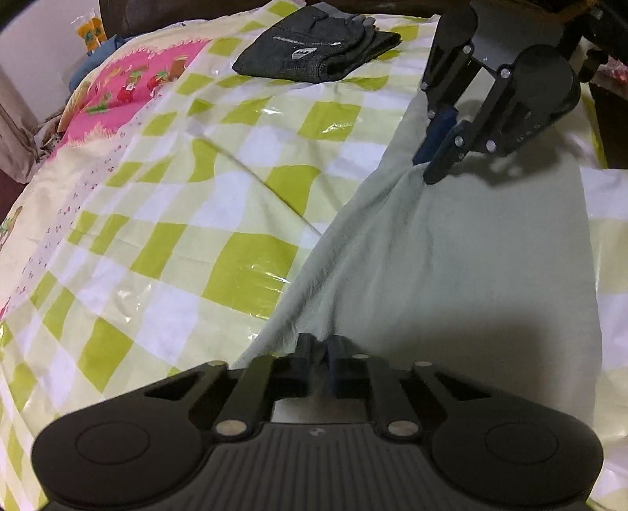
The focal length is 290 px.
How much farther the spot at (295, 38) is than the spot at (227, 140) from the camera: 80 mm.
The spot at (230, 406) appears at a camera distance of 69 mm.
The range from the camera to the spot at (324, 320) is 164 mm.
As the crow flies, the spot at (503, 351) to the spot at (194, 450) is 154 mm.
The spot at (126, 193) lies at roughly 318 mm from the camera.
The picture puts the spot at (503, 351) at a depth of 134 mm.
